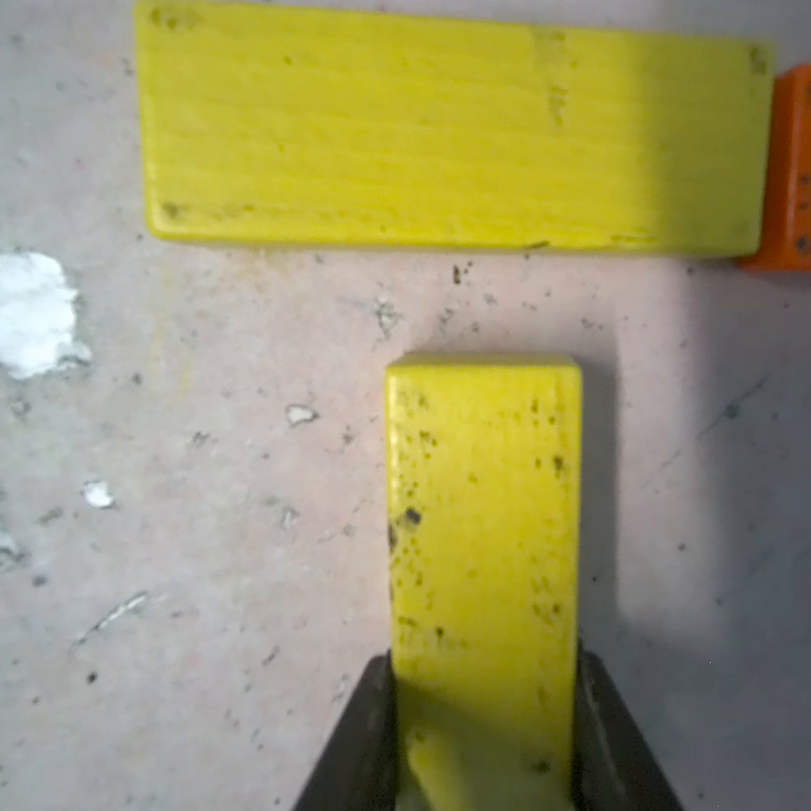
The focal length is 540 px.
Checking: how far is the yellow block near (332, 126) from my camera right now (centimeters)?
Its depth is about 7.6 centimeters.
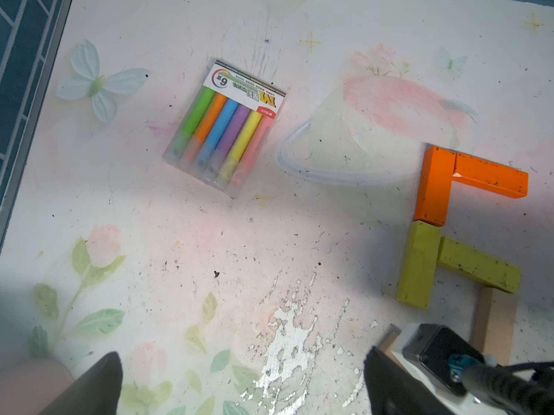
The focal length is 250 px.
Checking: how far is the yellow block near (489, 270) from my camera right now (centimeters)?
Its depth is about 28.1 centimeters.
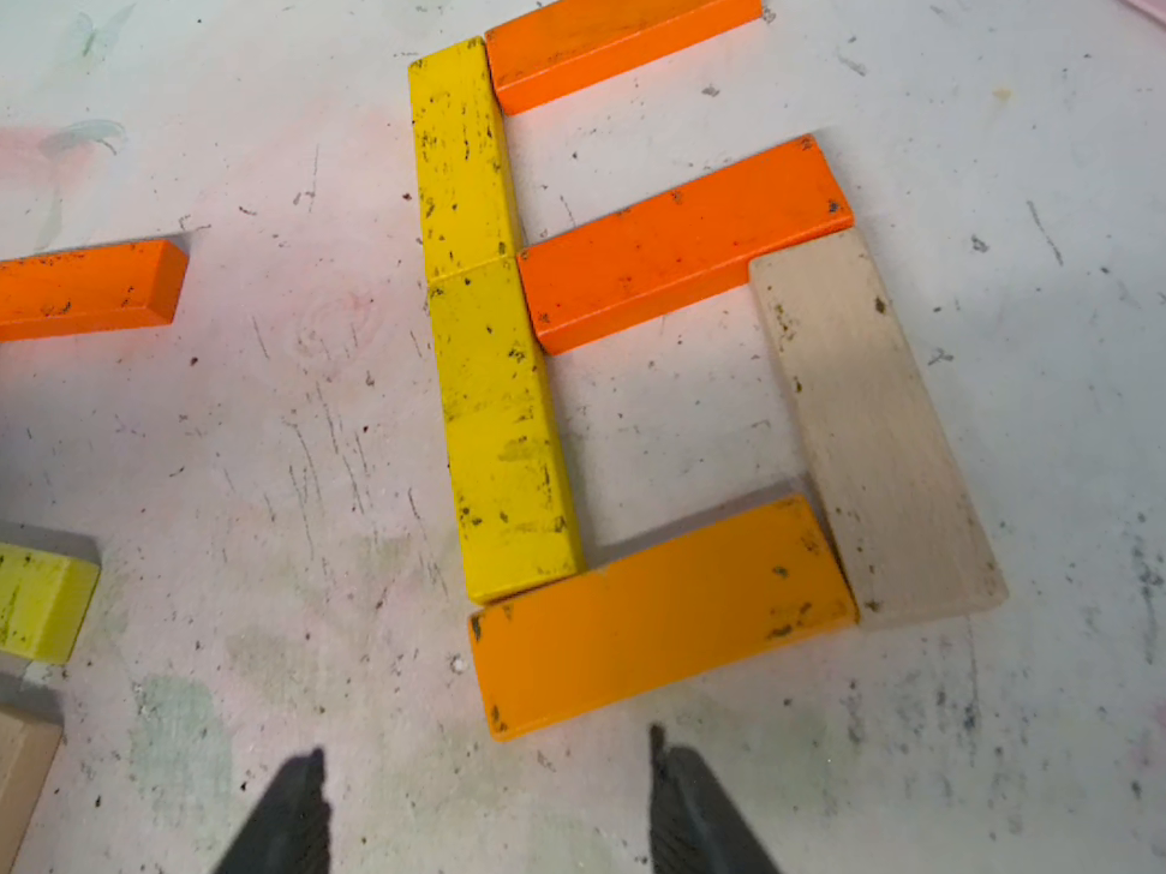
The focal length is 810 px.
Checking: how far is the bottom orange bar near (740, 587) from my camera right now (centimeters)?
Its depth is about 18.6 centimeters.
